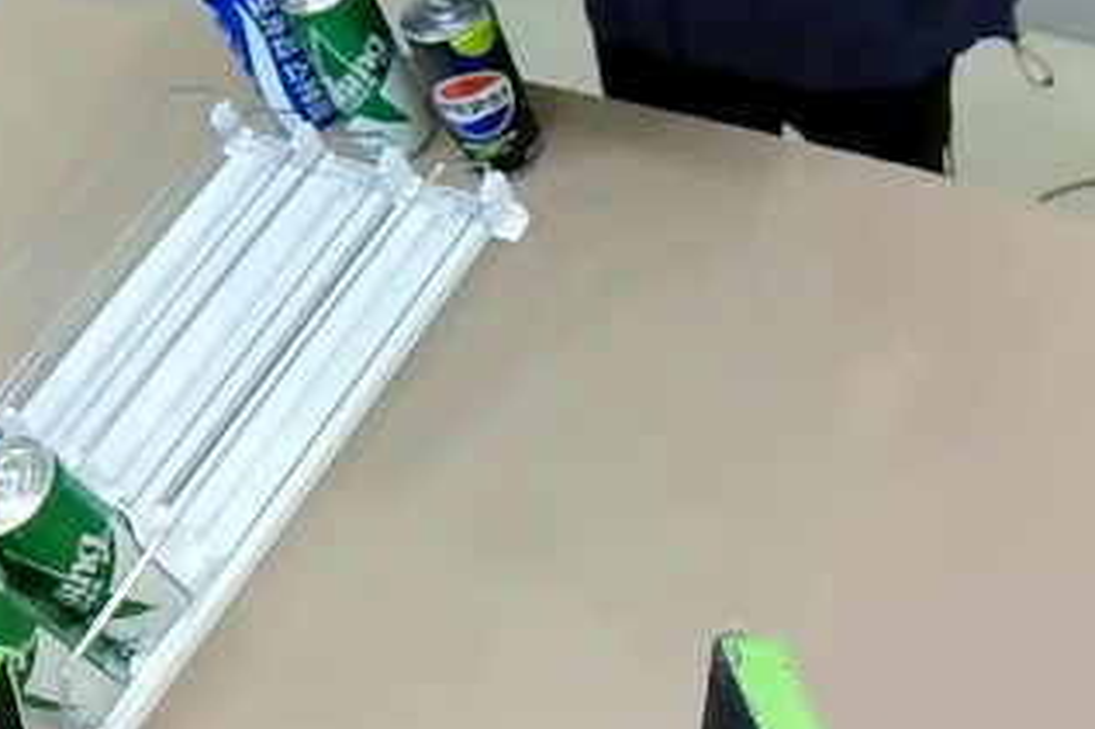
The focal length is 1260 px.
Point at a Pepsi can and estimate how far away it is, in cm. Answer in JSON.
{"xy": [454, 36], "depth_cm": 65.9}
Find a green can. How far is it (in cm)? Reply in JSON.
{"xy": [18, 502], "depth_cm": 52.3}
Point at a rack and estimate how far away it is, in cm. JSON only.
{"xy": [278, 267], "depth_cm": 75.3}
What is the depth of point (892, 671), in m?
0.48
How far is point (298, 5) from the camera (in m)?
0.70
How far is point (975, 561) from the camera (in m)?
0.50
